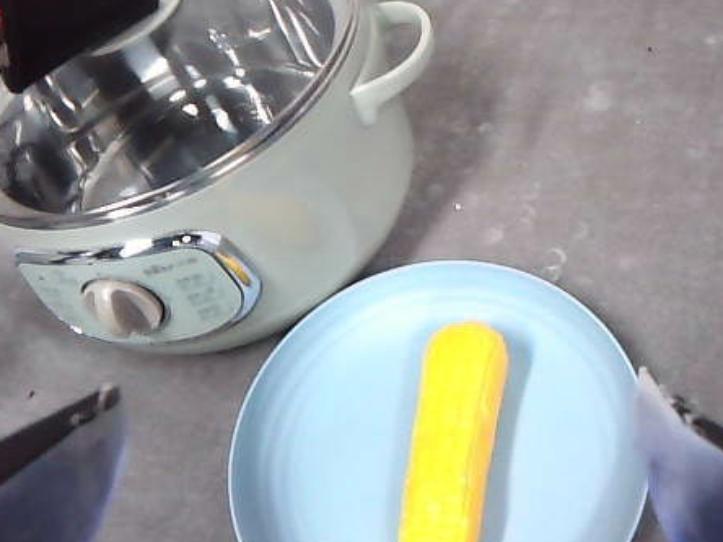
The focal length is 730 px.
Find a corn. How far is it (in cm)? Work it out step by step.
Pixel: (464, 357)
Edge pixels: (411, 458), (487, 470)
Size in pixels = sqrt((487 - 411)^2 + (470 - 458)^2) = 77 px
Actual size ≈ 3.4 cm
Depth = focal length * actual size / size in pixels = 730 * 3.4 / 77 = 32.2 cm
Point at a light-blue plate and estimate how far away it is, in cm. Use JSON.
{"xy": [319, 445], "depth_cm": 37.8}
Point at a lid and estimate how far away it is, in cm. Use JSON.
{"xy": [135, 124], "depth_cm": 49.6}
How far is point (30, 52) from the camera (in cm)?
36.2
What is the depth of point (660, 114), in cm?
46.0
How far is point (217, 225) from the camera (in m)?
0.344
